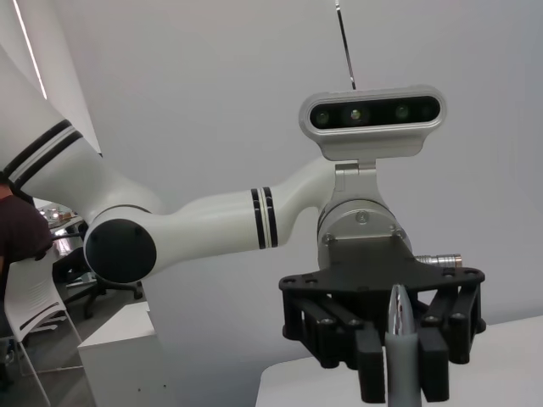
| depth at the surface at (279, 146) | 80 cm |
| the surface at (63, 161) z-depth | 46 cm |
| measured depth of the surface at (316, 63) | 78 cm |
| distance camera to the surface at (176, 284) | 84 cm |
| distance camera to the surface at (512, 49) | 74 cm |
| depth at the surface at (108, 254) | 46 cm |
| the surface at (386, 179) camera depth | 80 cm |
